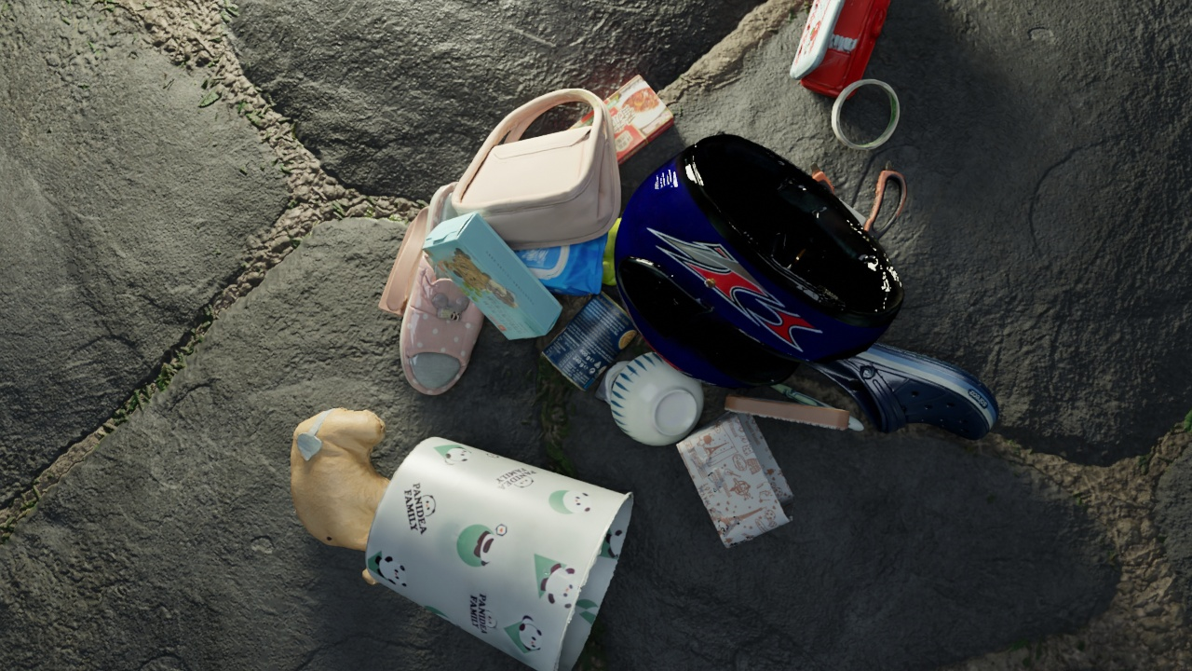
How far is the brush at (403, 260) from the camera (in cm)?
110.9
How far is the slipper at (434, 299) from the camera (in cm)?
108.1
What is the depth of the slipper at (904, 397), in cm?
101.6
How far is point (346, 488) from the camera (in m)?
1.051
